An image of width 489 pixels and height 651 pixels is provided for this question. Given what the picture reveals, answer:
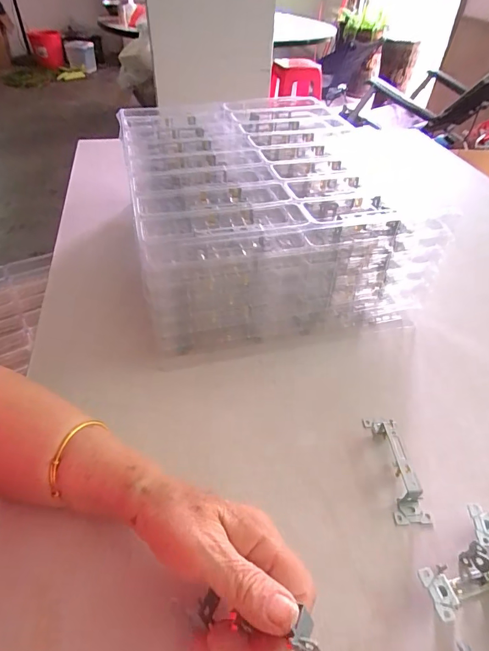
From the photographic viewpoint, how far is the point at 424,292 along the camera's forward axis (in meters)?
0.499

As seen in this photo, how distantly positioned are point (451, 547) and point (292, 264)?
0.286 m

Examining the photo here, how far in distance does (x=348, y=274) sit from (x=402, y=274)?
2.57 inches

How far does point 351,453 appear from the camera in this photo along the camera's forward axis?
0.388 metres

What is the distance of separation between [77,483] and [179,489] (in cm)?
8.3

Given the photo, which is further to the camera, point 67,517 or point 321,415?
point 321,415

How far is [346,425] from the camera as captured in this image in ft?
1.349

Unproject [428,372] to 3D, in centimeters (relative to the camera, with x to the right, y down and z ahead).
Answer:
(22.6, 5.8, 48.4)

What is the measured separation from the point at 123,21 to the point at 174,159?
227.3 centimetres

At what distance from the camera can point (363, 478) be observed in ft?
1.215

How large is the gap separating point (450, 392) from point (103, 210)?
0.652 metres

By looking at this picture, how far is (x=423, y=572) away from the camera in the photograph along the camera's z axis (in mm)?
293

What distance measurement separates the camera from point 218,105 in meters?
0.664

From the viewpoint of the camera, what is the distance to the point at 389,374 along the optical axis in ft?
1.553

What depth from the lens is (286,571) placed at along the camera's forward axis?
238 millimetres

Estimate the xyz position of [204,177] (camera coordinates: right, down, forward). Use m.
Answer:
(-0.050, -0.185, 0.491)

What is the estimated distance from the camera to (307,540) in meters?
0.324

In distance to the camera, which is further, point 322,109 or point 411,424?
point 322,109

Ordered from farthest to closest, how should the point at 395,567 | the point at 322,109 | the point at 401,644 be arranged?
the point at 322,109
the point at 395,567
the point at 401,644

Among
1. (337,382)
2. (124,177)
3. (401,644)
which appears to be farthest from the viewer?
(124,177)

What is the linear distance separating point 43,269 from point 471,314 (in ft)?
3.010

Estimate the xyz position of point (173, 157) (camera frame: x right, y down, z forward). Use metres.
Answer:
(-0.095, -0.224, 0.526)
